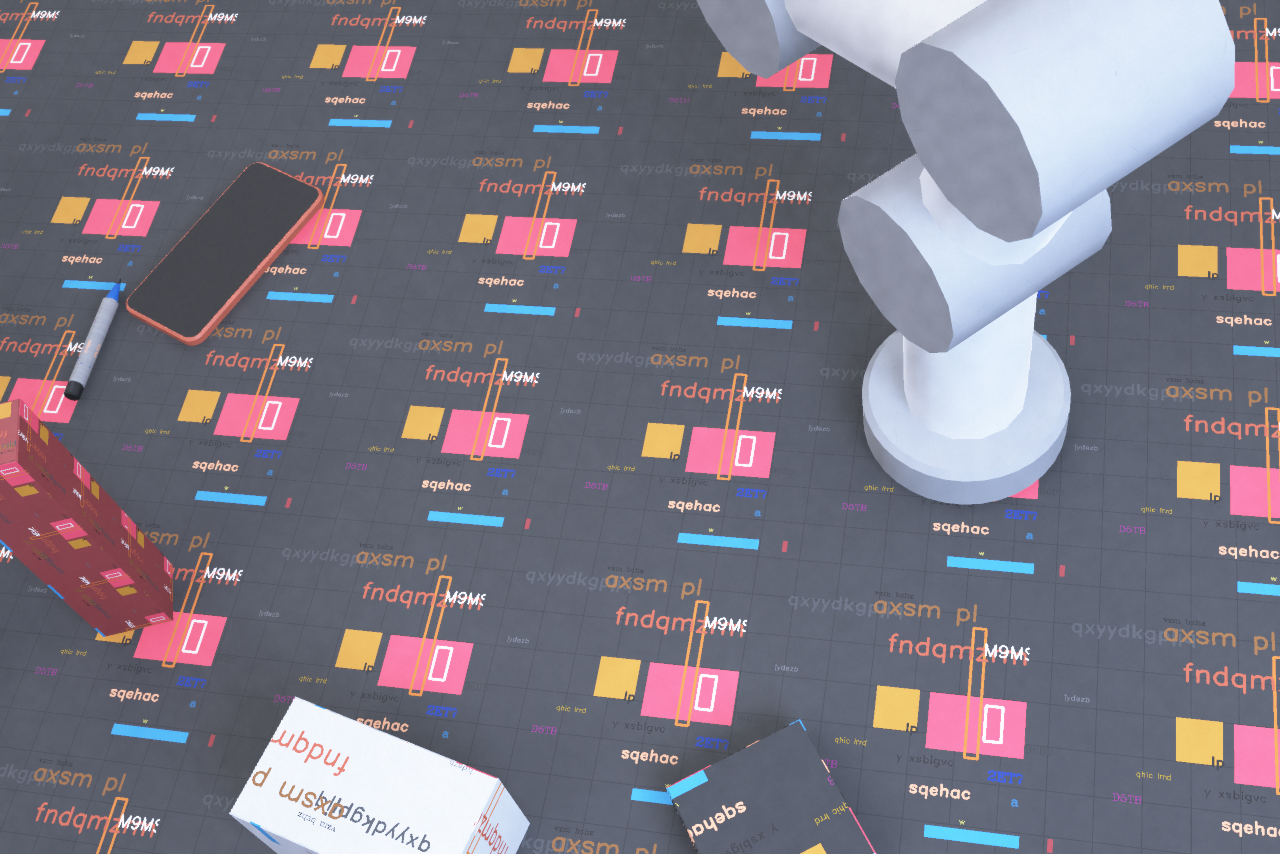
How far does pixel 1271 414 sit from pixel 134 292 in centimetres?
73.2

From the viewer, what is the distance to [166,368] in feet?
3.404

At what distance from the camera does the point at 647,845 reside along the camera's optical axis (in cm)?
82.1

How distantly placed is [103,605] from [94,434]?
6.14 inches

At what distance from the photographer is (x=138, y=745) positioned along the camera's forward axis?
89.7 centimetres

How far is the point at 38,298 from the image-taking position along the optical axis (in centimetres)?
108.7

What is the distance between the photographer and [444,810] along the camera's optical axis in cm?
76.9

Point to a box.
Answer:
(76, 531)

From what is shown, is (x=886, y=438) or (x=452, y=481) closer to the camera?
(x=886, y=438)

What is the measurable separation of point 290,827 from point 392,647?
15.0 centimetres

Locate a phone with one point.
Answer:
(225, 253)

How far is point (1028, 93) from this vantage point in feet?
1.899

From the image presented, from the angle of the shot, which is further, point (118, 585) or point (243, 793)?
point (118, 585)

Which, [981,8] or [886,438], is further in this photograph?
[886,438]

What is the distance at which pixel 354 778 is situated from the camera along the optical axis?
30.91 inches

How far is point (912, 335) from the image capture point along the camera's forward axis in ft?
2.570

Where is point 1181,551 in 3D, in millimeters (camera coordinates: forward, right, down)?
(861, 298, 69)

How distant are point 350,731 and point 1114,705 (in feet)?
1.307

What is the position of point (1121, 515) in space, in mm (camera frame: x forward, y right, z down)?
(878, 270, 50)
